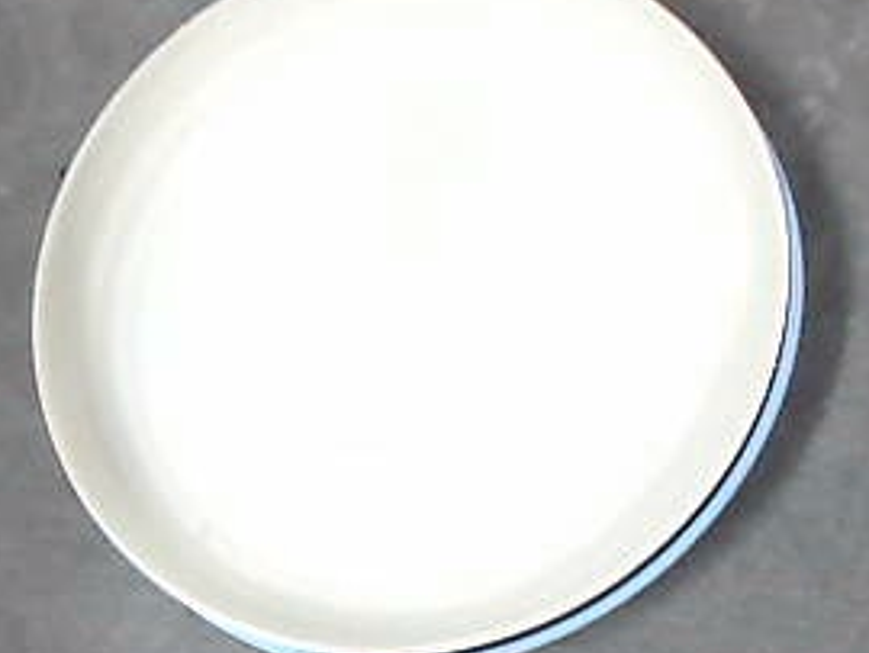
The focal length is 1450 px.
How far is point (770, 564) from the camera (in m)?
0.365
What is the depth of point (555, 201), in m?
0.406
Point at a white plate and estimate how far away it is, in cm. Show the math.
Location: (416, 287)
Edge pixels: (145, 576), (691, 30)
Size in the image = sqrt((691 - 145)^2 + (576 - 30)^2) = 772 px
Actual size ≈ 20.5 cm
Depth = focal length * actual size / size in the image = 1450 * 20.5 / 772 = 38.5 cm
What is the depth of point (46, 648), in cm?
42.5
